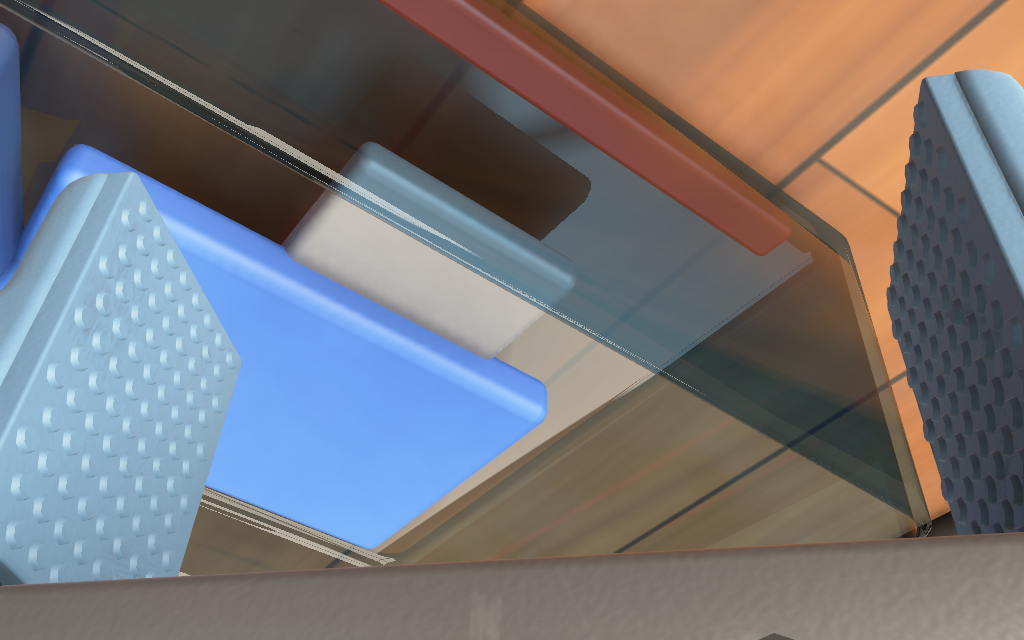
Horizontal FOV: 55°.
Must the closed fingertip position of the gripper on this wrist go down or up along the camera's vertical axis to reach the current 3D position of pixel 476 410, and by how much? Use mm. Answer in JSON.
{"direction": "down", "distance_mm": 34}

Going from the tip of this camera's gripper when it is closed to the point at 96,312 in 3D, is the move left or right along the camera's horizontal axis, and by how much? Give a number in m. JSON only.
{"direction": "left", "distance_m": 0.050}

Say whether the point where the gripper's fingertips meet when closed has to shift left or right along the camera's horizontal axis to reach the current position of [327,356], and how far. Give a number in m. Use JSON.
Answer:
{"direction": "left", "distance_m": 0.047}

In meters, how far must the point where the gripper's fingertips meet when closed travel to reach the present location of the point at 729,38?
0.102

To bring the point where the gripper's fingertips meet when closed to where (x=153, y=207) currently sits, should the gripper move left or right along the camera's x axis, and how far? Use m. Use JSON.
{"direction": "left", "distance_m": 0.049}

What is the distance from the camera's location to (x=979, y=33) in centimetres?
20.6

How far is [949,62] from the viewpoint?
21.1cm

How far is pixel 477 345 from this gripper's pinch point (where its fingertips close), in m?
0.117

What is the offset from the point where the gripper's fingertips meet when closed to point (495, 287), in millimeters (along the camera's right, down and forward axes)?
(-6, 3, 100)

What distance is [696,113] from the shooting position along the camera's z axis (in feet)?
0.731

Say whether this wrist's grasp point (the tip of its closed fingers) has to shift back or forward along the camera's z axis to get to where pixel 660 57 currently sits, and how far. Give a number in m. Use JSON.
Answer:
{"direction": "forward", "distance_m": 0.082}

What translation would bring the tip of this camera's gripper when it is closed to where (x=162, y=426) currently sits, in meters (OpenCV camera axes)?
(-0.047, 0.024, -0.007)

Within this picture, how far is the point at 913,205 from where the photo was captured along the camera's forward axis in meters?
0.116

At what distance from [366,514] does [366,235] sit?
10.3 centimetres

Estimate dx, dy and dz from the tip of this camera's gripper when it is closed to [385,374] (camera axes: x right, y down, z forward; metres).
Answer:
(-0.033, 0.024, 0.110)

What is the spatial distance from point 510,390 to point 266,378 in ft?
0.201

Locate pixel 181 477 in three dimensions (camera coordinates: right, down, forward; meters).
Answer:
(-0.044, 0.021, 0.129)

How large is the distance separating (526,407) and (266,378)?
66 mm

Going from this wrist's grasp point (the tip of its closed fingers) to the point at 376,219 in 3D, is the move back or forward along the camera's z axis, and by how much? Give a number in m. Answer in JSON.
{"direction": "forward", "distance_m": 0.086}

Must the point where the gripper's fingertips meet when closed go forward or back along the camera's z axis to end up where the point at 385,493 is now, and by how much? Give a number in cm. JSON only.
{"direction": "forward", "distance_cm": 14.9}
